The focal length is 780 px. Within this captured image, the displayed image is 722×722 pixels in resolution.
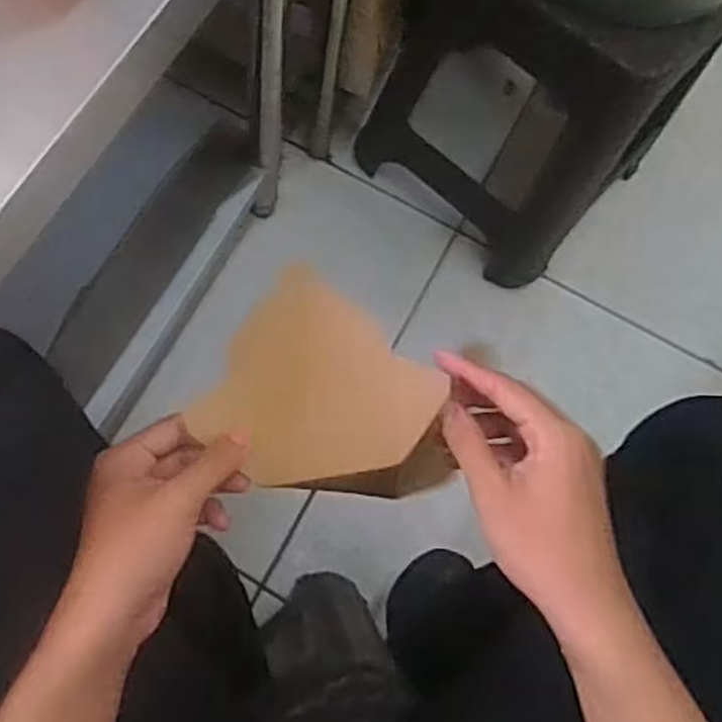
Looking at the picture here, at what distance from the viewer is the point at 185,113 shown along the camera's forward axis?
98.0cm

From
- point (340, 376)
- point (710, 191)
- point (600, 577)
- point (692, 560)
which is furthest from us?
point (710, 191)

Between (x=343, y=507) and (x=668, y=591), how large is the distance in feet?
1.868

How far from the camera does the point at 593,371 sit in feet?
4.114

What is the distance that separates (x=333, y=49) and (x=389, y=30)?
79 millimetres

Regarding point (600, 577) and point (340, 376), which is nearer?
point (600, 577)

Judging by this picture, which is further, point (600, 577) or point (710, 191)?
point (710, 191)

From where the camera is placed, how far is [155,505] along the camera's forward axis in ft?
1.394

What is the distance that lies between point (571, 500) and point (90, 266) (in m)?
0.721

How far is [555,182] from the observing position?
103.3 cm

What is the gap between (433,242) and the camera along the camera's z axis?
1.231 m

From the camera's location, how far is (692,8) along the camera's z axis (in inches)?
29.79

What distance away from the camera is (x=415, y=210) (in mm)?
1231

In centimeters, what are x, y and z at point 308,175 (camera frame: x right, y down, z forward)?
(-8.7, -30.1, 121.7)

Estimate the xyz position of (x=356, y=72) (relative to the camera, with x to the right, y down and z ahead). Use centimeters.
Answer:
(-0.9, -39.9, 103.1)

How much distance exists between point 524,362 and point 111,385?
0.620m

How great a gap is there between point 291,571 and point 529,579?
0.732 meters

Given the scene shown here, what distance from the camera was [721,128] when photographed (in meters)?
1.358

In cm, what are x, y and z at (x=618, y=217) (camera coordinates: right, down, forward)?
(39.9, -23.6, 127.2)

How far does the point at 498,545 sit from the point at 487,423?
8.7cm

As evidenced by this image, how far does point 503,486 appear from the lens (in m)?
0.451

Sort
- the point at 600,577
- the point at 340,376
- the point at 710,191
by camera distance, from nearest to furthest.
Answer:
the point at 600,577
the point at 340,376
the point at 710,191
